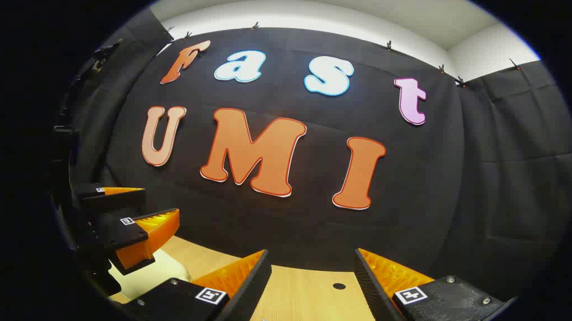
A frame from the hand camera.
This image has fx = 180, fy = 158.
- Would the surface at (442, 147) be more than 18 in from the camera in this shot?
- Yes.
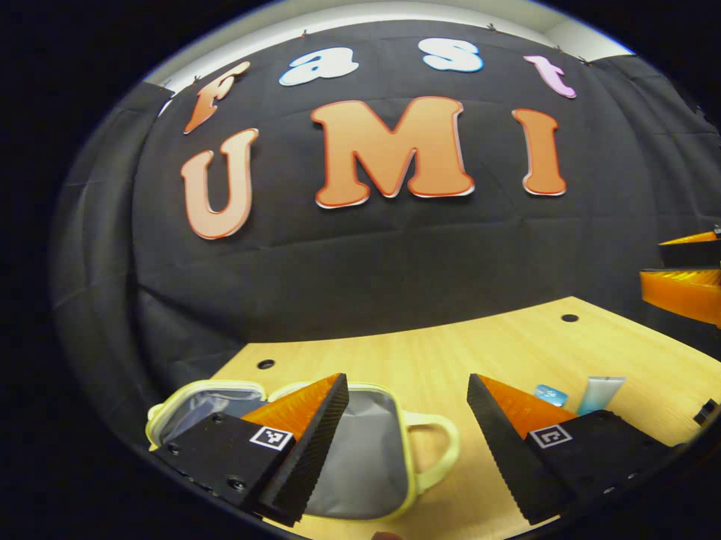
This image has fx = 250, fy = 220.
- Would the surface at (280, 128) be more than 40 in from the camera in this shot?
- No.
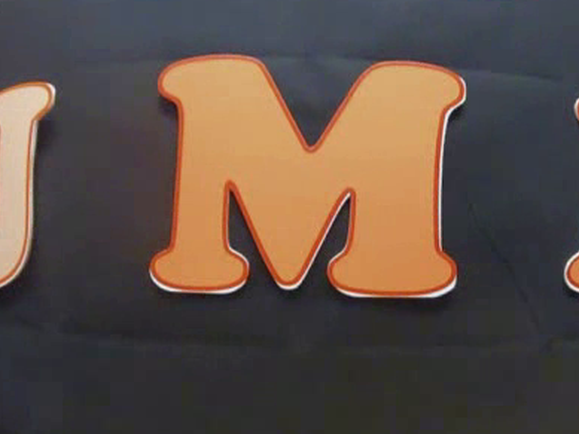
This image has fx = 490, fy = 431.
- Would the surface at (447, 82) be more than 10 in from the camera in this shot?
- Yes.
